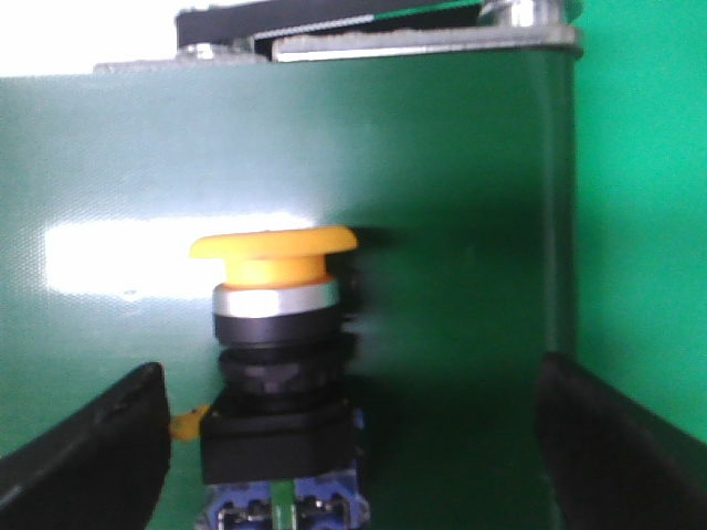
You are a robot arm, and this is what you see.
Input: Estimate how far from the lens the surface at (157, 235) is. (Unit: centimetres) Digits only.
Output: 14.9
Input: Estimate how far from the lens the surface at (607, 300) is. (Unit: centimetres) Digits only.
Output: 20.8
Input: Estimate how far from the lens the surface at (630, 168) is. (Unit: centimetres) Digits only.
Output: 21.0
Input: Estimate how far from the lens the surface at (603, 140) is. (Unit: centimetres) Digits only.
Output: 21.0
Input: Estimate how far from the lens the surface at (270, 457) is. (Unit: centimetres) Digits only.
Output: 11.1
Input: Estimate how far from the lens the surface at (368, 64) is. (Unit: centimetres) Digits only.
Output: 14.5
